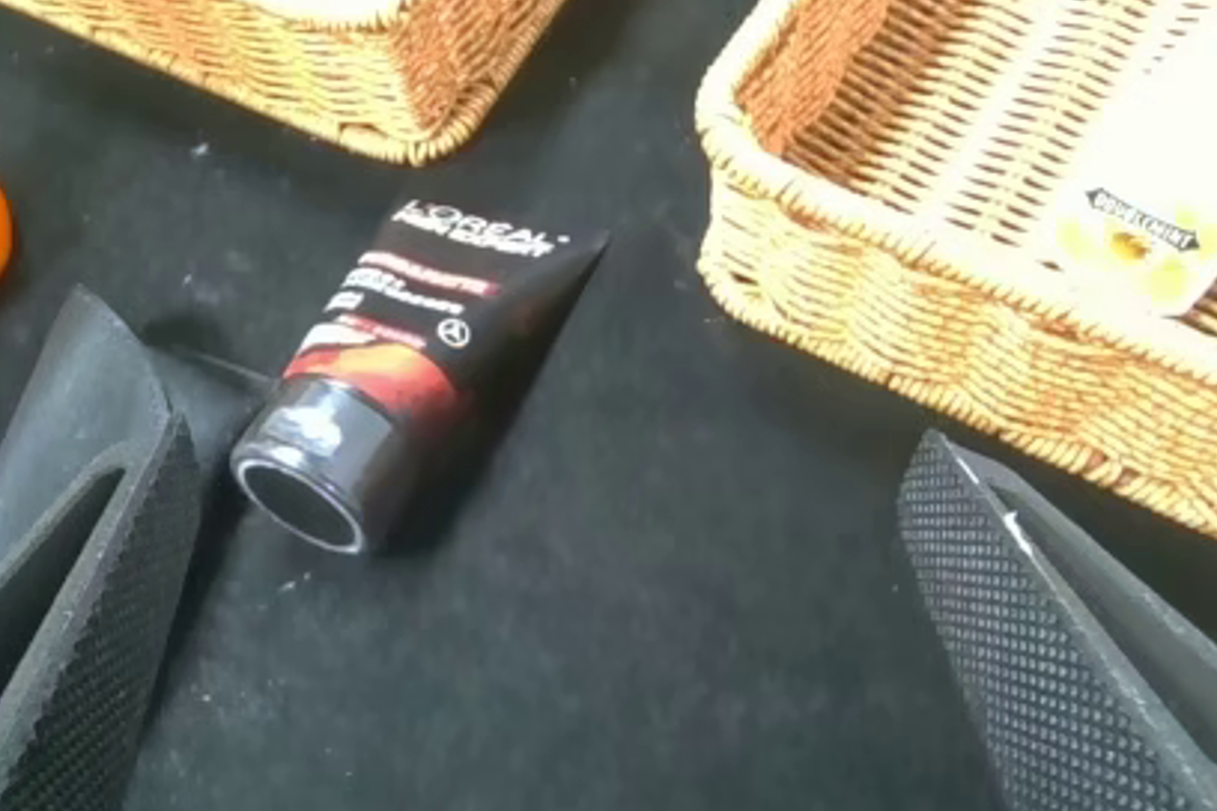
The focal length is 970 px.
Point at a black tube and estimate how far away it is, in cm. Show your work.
Position in the image: (395, 365)
Edge pixels: (329, 305), (505, 423)
Size in the image = sqrt((505 - 329)^2 + (423 - 305)^2) = 212 px
Actual size: about 6.3 cm
Distance = focal length * actual size / size in the image = 970 * 6.3 / 212 = 28.8 cm
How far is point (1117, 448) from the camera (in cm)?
23.7
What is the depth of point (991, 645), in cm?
10.0
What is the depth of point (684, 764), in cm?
25.2
